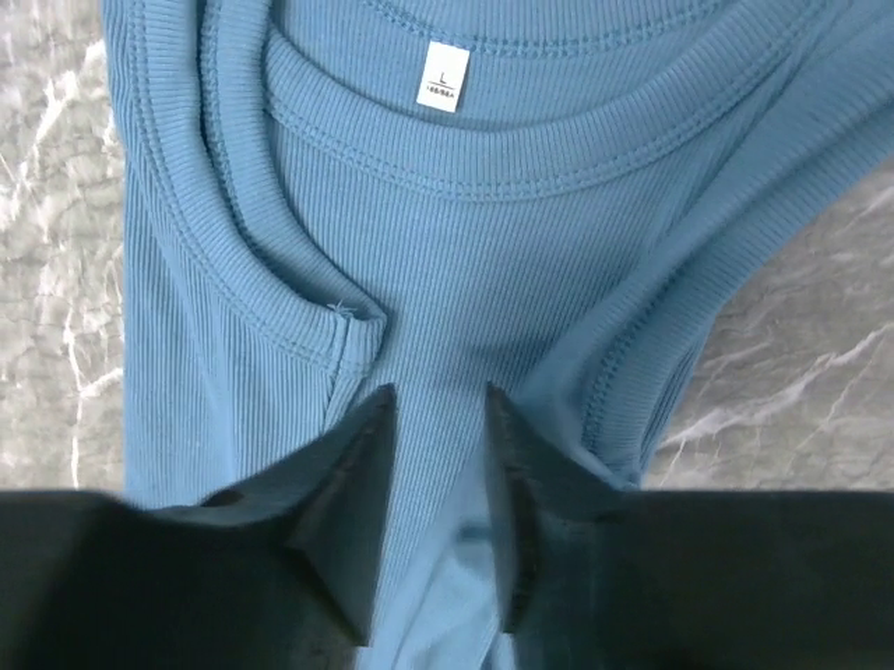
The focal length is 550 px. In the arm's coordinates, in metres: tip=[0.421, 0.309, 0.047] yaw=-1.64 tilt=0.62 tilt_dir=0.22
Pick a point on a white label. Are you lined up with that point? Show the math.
White label: at (444, 62)
Where the gripper would land if lowered straight down: (460, 365)
Gap right in the image ≈ -0.003 m
Gap up in the image ≈ 0.089 m
Image right, in the arm's axes = (cos(yaw), sin(yaw)) = (cos(-1.64), sin(-1.64)) = (-0.069, -0.998)
Image up, in the arm's axes = (-sin(yaw), cos(yaw)) = (0.998, -0.069)
Move = gap right × image right + gap up × image up = -0.003 × (-0.069, -0.998) + 0.089 × (0.998, -0.069) = (0.089, -0.003) m
New position = tip + move = (0.421, 0.309) + (0.089, -0.003) = (0.510, 0.306) m
Length of the move = √(0.089² + (-0.003)²) = 0.089 m
Lined up (within 0.02 m)? 0.089 ≥ 0.02, so no
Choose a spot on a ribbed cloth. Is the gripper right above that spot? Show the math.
Ribbed cloth: at (337, 237)
Where the gripper would land if lowered straight down: (460, 365)
Gap right in the image ≈ -0.039 m
Gap up in the image ≈ 0.040 m
Image right, in the arm's axes = (cos(yaw), sin(yaw)) = (cos(-1.64), sin(-1.64)) = (-0.069, -0.998)
Image up, in the arm's axes = (-sin(yaw), cos(yaw)) = (0.998, -0.069)
Move = gap right × image right + gap up × image up = -0.039 × (-0.069, -0.998) + 0.040 × (0.998, -0.069) = (0.043, 0.036) m
New position = tip + move = (0.421, 0.309) + (0.043, 0.036) = (0.464, 0.345) m
Length of the move = √(0.043² + 0.036²) = 0.056 m
Lined up (within 0.02 m)? 0.056 ≥ 0.02, so no
